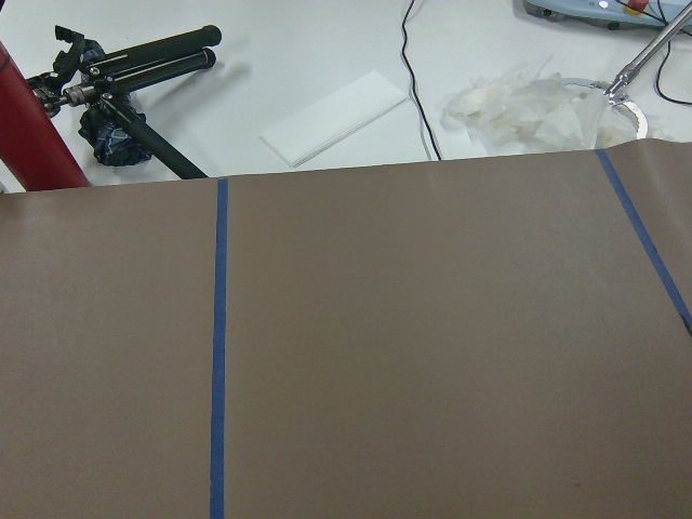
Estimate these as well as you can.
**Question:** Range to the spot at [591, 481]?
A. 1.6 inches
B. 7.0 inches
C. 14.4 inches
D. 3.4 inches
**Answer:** C. 14.4 inches

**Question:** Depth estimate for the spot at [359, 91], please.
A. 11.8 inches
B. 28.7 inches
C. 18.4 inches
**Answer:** B. 28.7 inches

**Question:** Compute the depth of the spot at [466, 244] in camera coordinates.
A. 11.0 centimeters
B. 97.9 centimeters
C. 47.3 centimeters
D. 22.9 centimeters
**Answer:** C. 47.3 centimeters

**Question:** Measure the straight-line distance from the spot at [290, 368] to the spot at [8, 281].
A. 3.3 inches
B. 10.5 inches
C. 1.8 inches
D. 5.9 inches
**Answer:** B. 10.5 inches

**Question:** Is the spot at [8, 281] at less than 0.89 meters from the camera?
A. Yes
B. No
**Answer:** A. Yes

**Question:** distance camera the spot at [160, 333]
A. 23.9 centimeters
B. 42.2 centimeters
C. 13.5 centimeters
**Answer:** B. 42.2 centimeters

